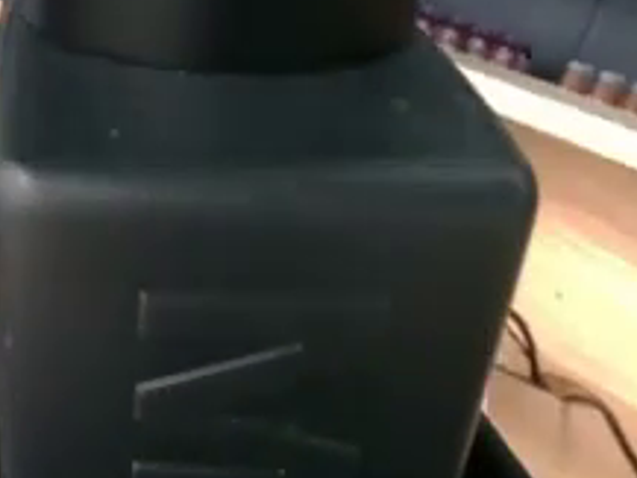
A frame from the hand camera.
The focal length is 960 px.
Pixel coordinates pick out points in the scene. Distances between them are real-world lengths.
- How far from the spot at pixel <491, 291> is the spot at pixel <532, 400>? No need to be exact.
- Approx. 24 inches.
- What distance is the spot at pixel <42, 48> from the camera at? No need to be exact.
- Approx. 3 inches.
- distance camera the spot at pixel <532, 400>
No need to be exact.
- Approx. 25 inches.
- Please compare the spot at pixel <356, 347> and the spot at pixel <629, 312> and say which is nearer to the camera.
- The spot at pixel <356, 347>.
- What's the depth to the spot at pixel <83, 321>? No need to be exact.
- Approx. 2 inches.
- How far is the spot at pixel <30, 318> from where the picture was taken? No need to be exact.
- Approx. 2 inches.
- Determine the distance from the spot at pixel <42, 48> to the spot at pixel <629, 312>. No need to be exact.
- Approx. 27 inches.
